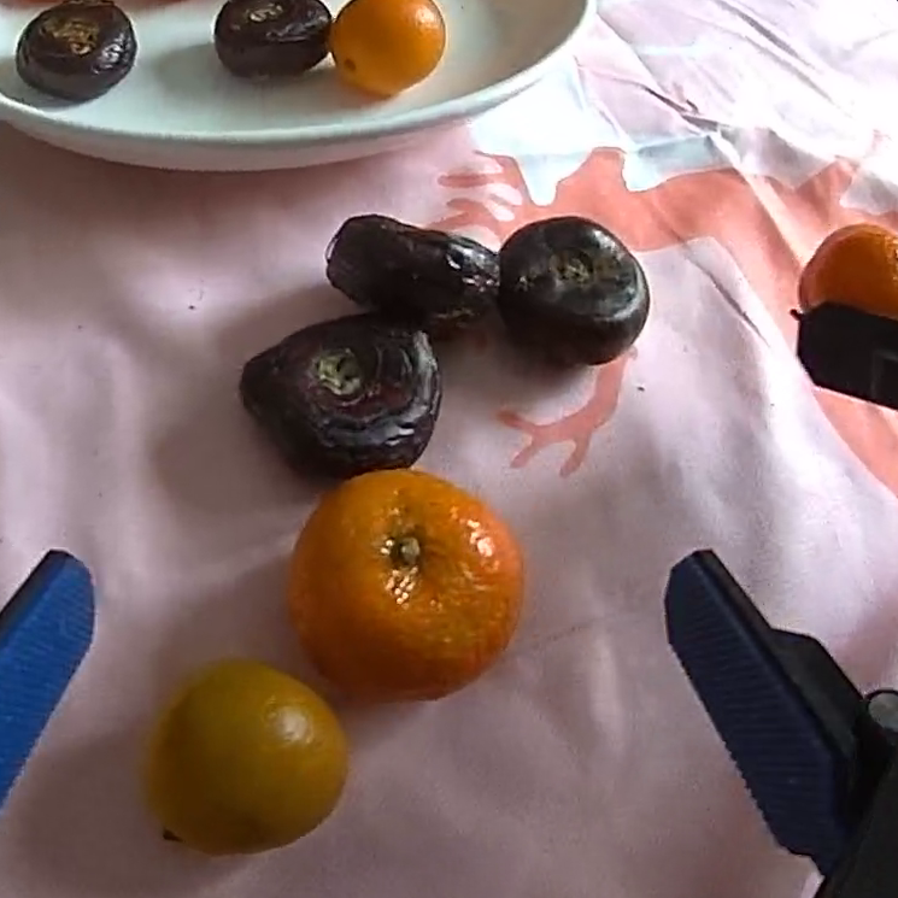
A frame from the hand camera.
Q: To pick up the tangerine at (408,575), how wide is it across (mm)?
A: 43 mm
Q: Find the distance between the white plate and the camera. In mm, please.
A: 270 mm
